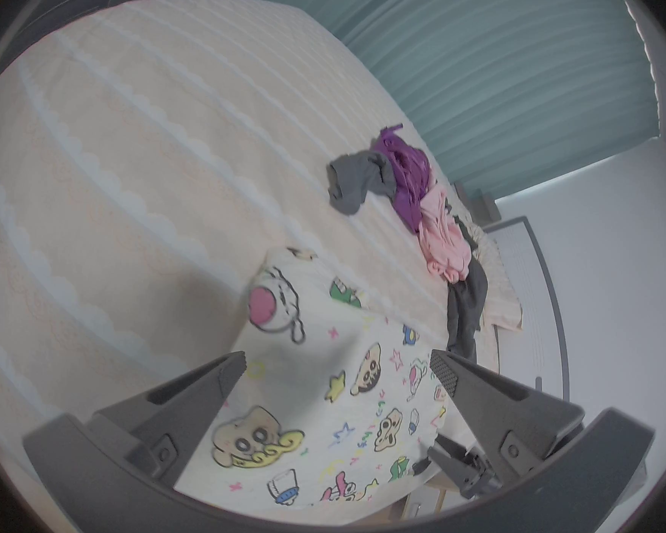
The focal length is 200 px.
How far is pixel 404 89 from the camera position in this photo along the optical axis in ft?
3.089

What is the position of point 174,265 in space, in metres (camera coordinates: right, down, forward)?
(-0.109, 0.000, 0.113)

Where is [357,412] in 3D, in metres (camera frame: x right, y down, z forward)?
(0.020, 0.123, 0.142)

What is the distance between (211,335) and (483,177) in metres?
2.023

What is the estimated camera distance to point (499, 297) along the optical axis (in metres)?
0.859

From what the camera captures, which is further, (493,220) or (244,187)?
(493,220)

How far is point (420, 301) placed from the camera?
348 mm

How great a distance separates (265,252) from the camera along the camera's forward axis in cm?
16.7

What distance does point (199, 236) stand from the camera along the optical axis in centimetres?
13.1

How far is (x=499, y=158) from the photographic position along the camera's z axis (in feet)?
3.705

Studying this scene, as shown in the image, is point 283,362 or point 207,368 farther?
point 283,362

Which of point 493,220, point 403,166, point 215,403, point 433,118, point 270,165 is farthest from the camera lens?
point 493,220

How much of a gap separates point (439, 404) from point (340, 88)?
68.0cm

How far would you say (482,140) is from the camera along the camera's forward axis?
106.2cm

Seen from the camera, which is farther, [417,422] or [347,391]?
[417,422]

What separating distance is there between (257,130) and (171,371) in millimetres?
243

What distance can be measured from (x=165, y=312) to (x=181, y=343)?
0.023 metres

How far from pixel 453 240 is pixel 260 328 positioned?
462 mm

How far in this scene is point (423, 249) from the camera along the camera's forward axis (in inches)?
16.25

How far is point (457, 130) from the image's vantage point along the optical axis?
107.0 cm

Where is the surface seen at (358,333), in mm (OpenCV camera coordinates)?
(21, 57, 160)

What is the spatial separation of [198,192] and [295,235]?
0.098 m

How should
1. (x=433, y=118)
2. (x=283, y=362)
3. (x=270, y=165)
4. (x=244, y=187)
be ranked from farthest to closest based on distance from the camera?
1. (x=433, y=118)
2. (x=270, y=165)
3. (x=244, y=187)
4. (x=283, y=362)
